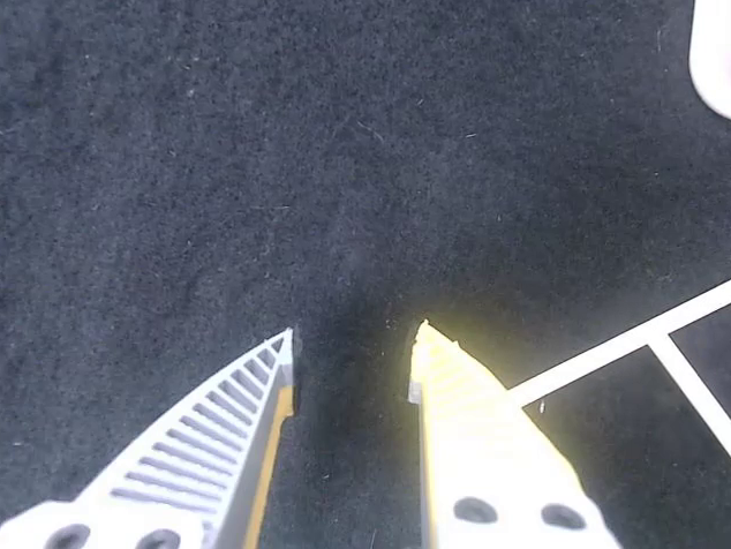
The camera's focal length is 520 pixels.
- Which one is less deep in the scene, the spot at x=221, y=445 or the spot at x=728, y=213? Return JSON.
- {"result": "spot at x=221, y=445"}
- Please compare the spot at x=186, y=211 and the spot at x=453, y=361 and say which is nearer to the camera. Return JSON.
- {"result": "spot at x=453, y=361"}
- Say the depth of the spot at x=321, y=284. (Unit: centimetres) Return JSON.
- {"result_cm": 15.0}
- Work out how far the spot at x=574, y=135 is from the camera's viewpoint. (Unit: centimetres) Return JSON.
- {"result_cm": 16.2}
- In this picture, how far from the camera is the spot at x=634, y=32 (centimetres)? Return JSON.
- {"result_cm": 16.7}
